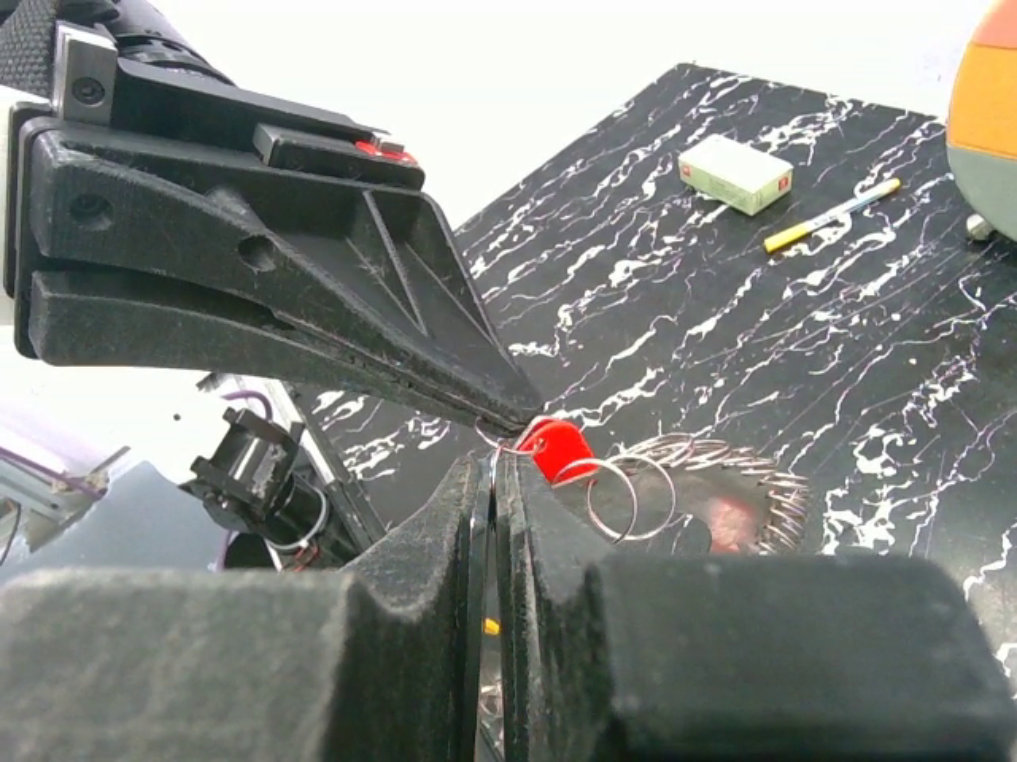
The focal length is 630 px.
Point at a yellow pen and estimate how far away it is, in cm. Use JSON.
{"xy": [884, 189], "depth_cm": 60.2}
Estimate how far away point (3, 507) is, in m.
0.787
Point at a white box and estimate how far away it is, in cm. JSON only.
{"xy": [747, 178], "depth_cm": 63.7}
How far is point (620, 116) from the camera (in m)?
0.861
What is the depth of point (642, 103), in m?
0.861
